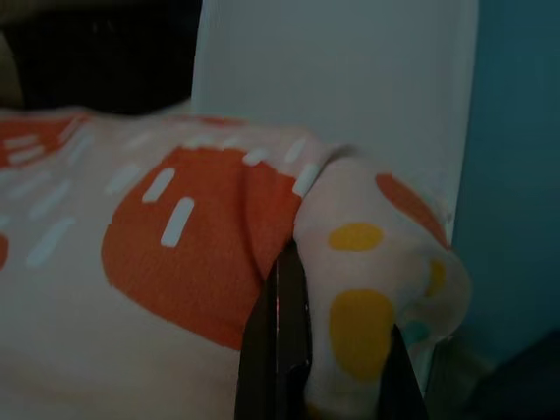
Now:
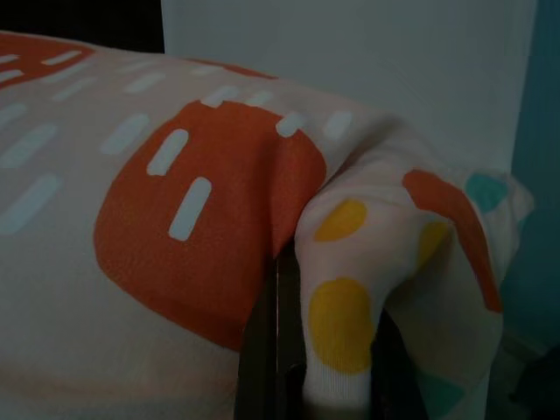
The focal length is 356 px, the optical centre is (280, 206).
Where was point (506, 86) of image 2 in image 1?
[454, 154]
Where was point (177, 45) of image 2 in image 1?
[206, 89]
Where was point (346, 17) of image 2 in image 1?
[343, 88]
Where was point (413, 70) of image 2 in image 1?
[390, 134]
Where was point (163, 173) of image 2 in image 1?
moved
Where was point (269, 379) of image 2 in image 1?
on the gripper
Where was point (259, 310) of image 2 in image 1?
on the gripper
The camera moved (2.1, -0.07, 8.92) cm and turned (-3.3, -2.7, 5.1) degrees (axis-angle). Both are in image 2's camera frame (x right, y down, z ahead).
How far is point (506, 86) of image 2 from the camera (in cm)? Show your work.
Match in image 1: (454, 154)
Lens distortion: small
Without the rotation = (454, 154) rotated by (3.3, 2.7, -5.1) degrees = (471, 115)
Parallax in x = 471 - 506 = -35 px
Pixels from centre = 471 - 280 = 191 px
Depth = (focal length × move right - pixels from centre × move ahead) / parallax = (356 × 2.1 - 191 × 8.92) / (-35) = (747.6 - 1703.72) / (-35) = -956.12 / (-35) = 27.3 cm
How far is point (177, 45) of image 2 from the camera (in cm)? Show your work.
Match in image 1: (206, 89)
Lens distortion: small
Without the rotation = (206, 89) rotated by (3.3, 2.7, -5.1) degrees = (211, 74)
Parallax in x = 211 - 177 = 34 px
Pixels from centre = 211 - 280 = -69 px
Depth = (focal length × move right - pixels from centre × move ahead) / parallax = (356 × 2.1 - (-69) × 8.92) / 34 = (747.6 - (-615.48)) / 34 = 1363.08 / 34 = 40.1 cm
